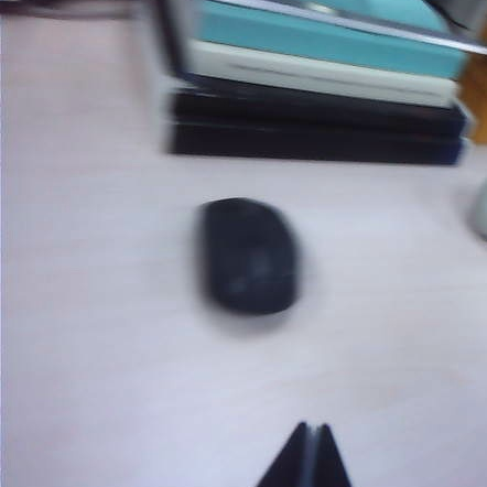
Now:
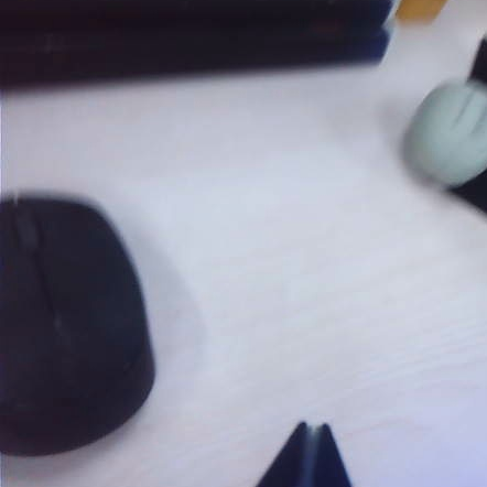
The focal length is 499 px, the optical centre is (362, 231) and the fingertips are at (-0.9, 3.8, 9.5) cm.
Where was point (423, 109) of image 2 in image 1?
[483, 188]
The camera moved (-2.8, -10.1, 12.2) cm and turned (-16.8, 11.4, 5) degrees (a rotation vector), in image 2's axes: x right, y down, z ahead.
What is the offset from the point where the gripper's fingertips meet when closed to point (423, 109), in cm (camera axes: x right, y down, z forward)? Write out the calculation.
In image 1: (483, 188)
Lens distortion: small
With the camera's turn undone = (483, 188) rotated by (16.8, -11.4, -5) degrees = (375, 29)
Disparity in y = 29 - 109 = -80 px
Pixels from centre = 29 - 231 = -202 px
Depth = (focal length × move down - pixels from centre × move ahead) / disparity = (499 × (-10.1) - (-202) × 12.2) / (-80) = (-5039.9 - (-2464.4)) / (-80) = -2575.5 / (-80) = 32.2 cm
Right of the camera = (x - centre x) × depth / focal length = (423 - 362) × 32.2 / 499 = 3.9 cm
Down from the camera = (y - centre y) × depth / focal length = (109 - 231) × 32.2 / 499 = -7.9 cm
From the fingertips = (right, down, depth) - fingertips = (3.9, -7.9, 32.2) - (-0.9, 3.8, 9.5) = (4.8, -11.7, 22.7) cm
Is that point where the fingertips would close? no
